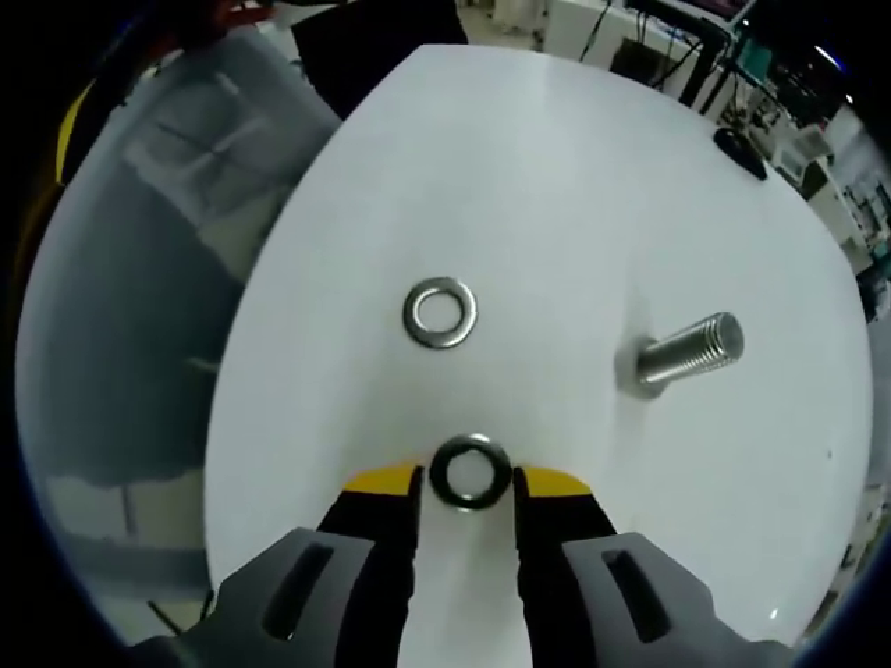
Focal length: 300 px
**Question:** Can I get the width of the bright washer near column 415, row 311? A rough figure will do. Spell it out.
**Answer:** Thirty-six millimetres

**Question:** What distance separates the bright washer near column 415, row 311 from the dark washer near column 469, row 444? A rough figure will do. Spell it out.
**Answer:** Sixty-seven millimetres

